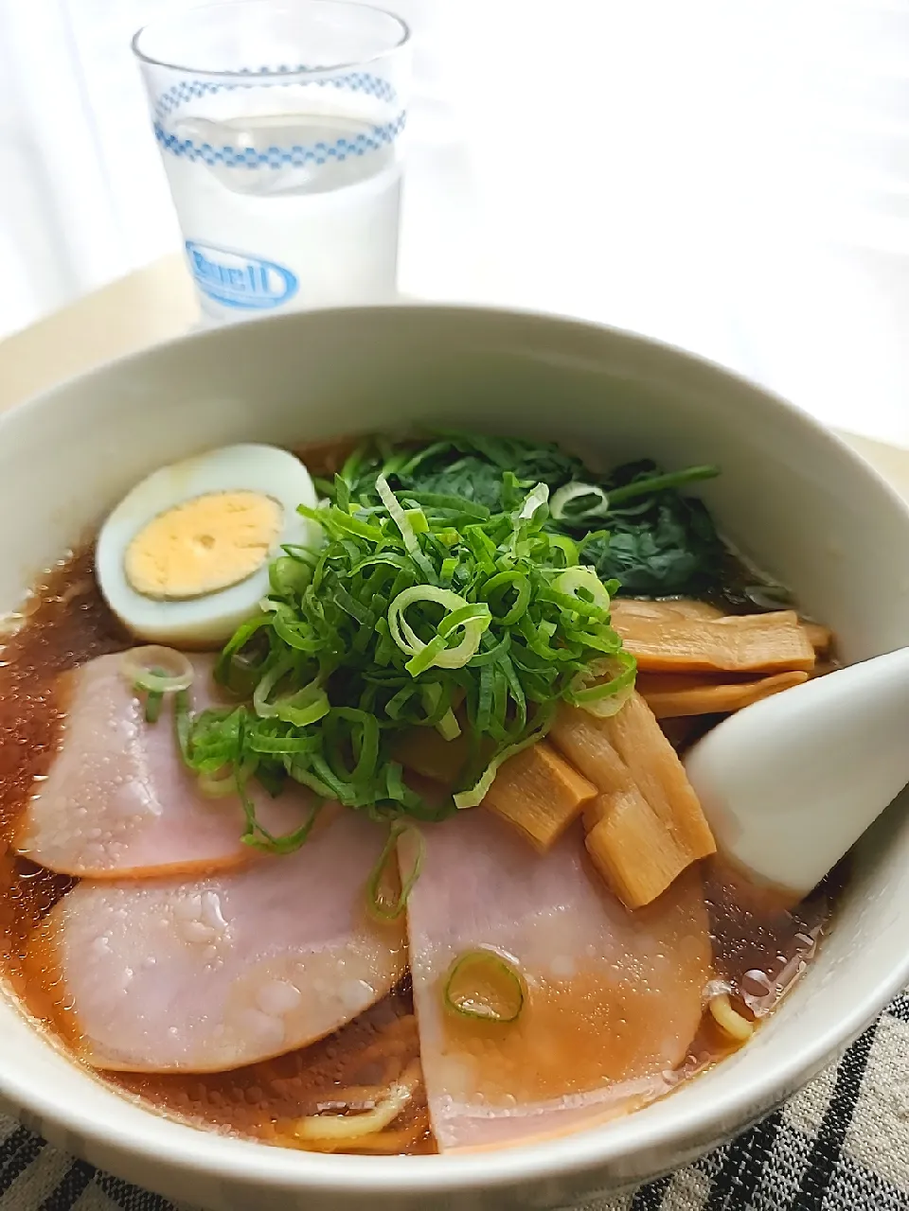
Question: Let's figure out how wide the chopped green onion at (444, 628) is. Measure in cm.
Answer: 1.8

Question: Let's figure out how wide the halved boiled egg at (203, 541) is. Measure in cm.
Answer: 3.8

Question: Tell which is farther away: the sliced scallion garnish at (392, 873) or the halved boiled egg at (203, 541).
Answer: halved boiled egg

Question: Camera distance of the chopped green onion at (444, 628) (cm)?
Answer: 30.6

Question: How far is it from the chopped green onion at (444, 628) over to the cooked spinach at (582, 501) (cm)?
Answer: 7.4

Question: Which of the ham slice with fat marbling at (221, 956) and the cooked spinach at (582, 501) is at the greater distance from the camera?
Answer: cooked spinach

